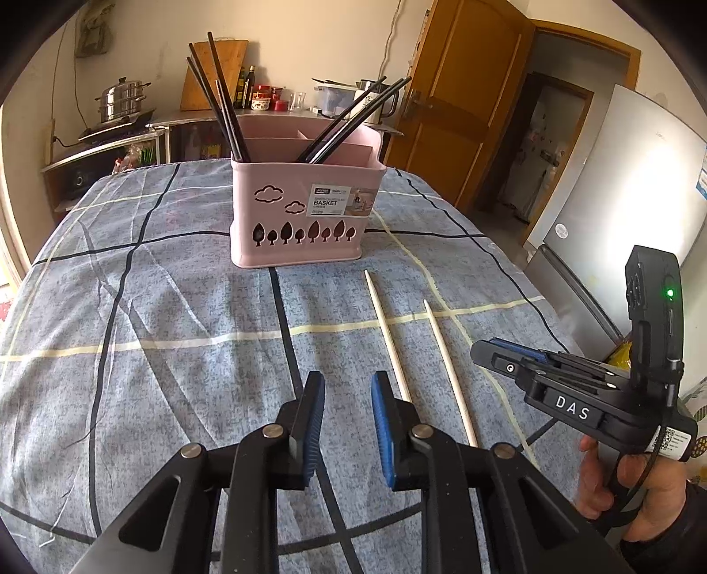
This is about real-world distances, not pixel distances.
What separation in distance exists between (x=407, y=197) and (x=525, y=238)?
2703 millimetres

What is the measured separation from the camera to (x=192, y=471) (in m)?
0.06

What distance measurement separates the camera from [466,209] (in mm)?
1815

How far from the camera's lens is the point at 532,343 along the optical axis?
11.05 inches

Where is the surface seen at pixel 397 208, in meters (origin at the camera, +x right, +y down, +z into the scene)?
(0.078, -0.168, 0.428)

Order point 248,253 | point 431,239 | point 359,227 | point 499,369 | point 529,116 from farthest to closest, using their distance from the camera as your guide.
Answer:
1. point 529,116
2. point 431,239
3. point 359,227
4. point 248,253
5. point 499,369

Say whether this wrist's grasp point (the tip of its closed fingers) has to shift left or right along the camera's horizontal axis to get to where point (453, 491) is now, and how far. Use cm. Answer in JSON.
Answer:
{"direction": "right", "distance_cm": 2.6}

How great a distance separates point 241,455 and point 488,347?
0.17 metres

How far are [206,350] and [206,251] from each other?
0.427 feet

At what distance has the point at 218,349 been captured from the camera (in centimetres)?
18.9

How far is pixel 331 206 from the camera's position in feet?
0.82

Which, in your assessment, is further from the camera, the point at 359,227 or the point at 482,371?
the point at 359,227

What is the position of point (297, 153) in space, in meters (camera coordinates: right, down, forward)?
(-0.053, -0.155, 0.235)

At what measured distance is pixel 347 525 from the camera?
126 millimetres

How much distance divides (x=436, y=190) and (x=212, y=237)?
1.67 m

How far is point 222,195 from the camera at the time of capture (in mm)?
347

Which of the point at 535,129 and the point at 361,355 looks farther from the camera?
the point at 535,129

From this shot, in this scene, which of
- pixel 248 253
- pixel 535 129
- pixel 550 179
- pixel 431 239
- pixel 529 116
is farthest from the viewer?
pixel 550 179

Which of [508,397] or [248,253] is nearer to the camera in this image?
[508,397]

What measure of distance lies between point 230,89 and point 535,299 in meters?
1.60

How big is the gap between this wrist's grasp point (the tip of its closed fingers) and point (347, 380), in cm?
7.2

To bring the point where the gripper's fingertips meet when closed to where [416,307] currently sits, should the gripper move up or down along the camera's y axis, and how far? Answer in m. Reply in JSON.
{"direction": "up", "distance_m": 0.037}

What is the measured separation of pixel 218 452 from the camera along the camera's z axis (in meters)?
0.07

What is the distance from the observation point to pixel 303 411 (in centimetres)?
9.0

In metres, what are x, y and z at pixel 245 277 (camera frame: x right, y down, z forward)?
(-0.101, -0.031, 0.248)

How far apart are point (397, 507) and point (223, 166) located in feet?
1.88

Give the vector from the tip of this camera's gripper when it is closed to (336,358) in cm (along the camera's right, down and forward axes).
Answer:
(-1.1, 0.4, 8.0)
